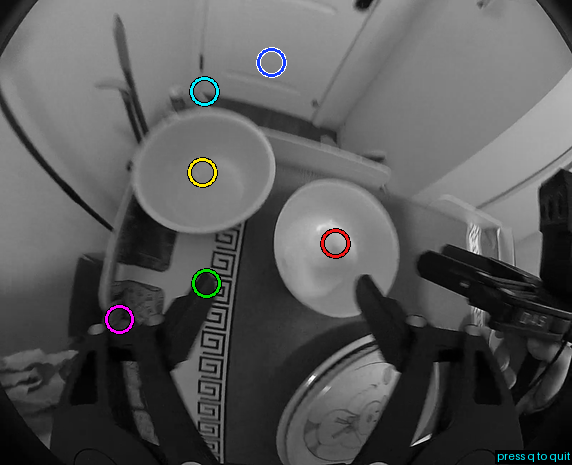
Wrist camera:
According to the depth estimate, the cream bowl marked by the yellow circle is 18.1 centimetres from the camera.
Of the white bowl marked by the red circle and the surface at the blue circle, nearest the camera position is the white bowl marked by the red circle.
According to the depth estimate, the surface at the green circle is 9.4 centimetres from the camera.
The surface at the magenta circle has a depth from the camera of 12.4 centimetres.
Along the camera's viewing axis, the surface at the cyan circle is 100.4 centimetres out.
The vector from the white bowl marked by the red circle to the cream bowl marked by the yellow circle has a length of 13.7 centimetres.
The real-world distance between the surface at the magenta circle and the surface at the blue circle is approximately 108.7 centimetres.
